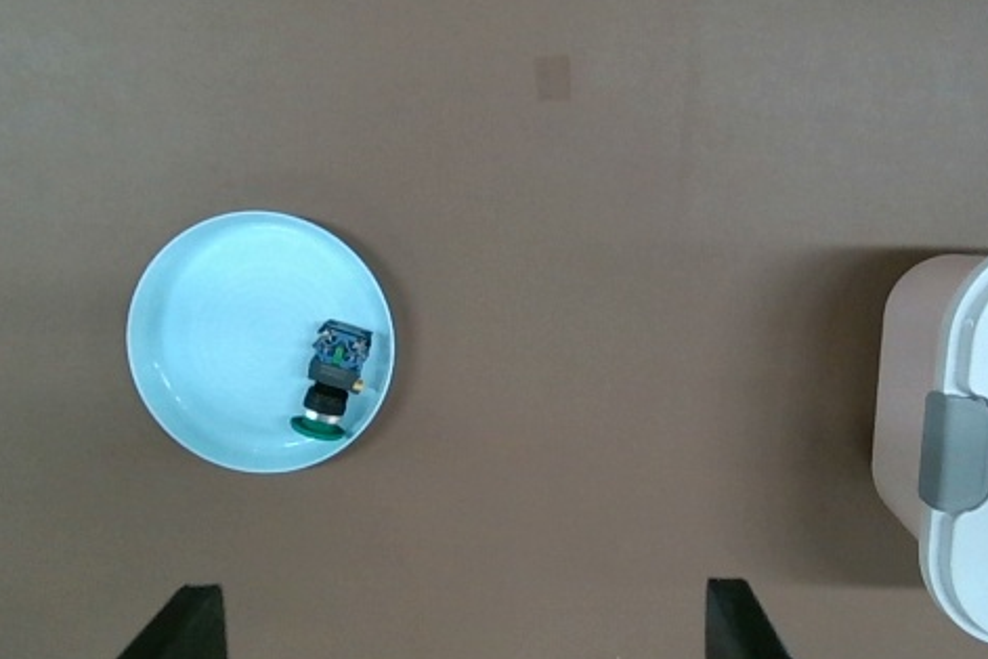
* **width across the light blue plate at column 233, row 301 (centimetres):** 18.3
